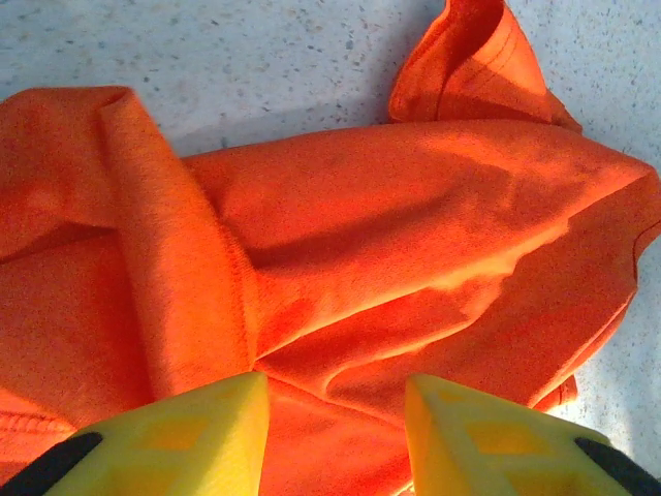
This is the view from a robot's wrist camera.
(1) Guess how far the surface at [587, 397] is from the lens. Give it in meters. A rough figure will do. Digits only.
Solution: 0.34
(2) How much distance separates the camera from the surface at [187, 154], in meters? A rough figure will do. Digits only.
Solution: 0.18
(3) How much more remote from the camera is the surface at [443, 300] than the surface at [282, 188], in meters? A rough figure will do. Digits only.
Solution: 0.05
